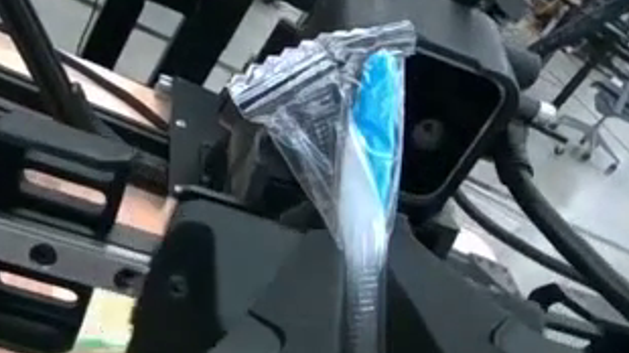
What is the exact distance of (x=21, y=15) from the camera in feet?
1.545

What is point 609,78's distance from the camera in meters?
5.662

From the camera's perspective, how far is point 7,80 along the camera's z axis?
551 millimetres

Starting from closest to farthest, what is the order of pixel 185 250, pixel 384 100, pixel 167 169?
pixel 384 100 < pixel 185 250 < pixel 167 169

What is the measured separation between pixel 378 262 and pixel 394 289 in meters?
0.010

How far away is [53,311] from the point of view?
175 mm

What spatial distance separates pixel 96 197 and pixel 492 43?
11.3 cm

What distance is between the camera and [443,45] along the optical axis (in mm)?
168

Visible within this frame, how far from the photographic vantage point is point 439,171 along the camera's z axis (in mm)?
186

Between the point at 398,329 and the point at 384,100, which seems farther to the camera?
the point at 384,100

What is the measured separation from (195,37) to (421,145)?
812 mm

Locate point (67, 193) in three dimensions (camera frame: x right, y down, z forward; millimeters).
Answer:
(-60, 4, 160)

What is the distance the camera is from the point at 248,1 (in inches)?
36.54

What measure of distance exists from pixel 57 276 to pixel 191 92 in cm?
57.3

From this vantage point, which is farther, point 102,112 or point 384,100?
point 102,112

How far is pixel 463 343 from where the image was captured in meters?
0.069

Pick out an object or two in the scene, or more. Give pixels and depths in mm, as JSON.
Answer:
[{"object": "blue wrapped toothbrush", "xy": [362, 218], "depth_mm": 102}]

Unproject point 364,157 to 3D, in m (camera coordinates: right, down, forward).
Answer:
(0.008, -0.003, 0.109)
